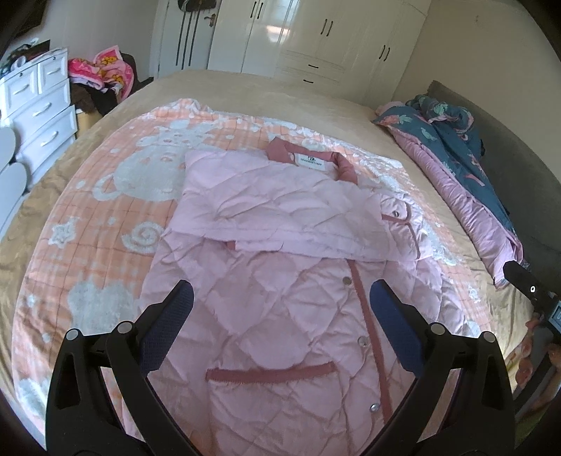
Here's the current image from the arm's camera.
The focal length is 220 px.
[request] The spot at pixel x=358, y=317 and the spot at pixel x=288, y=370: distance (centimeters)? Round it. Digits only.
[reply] 12
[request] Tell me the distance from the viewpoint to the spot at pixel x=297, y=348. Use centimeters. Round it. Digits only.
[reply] 22
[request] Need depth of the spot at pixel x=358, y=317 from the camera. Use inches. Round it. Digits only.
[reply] 11
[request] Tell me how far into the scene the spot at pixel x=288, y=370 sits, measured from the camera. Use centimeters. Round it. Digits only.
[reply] 20
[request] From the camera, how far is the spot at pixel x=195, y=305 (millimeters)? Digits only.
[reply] 220
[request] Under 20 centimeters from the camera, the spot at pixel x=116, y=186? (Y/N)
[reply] N
